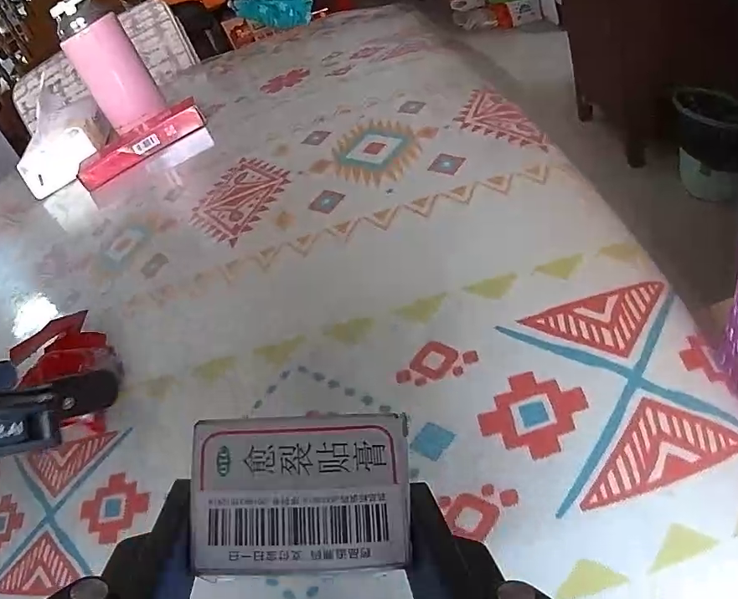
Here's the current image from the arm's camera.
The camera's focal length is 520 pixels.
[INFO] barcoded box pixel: x=301, y=493
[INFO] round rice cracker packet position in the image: Not in the image.
